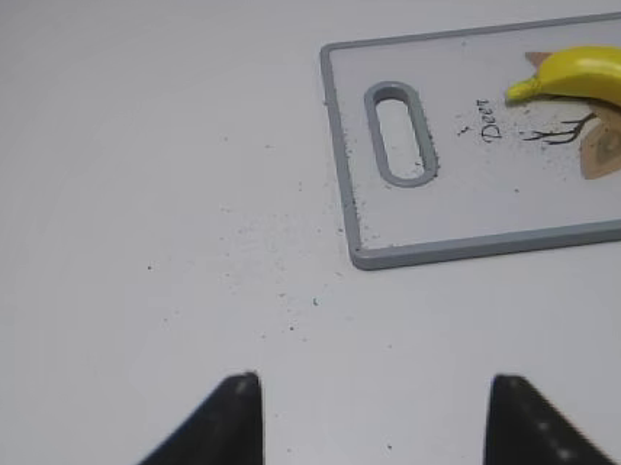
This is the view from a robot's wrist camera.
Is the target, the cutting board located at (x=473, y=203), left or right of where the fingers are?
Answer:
right
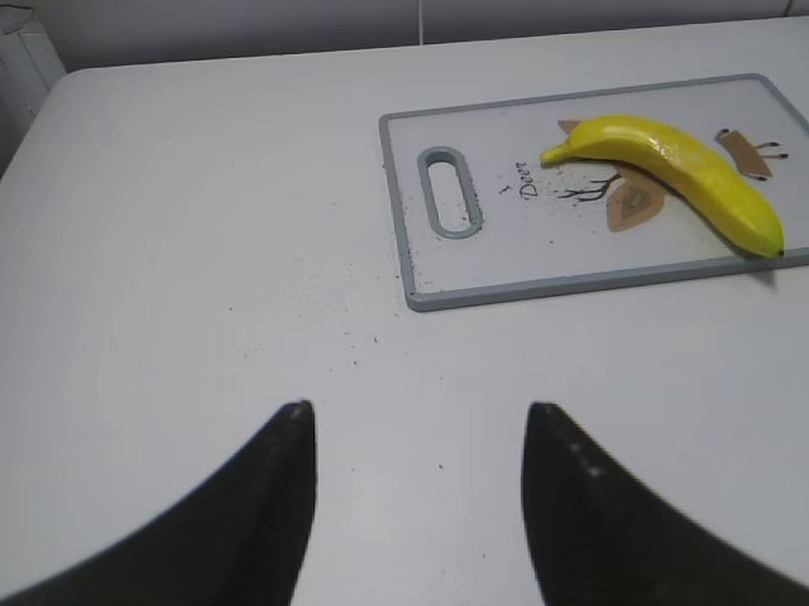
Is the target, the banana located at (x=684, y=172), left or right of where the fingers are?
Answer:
right
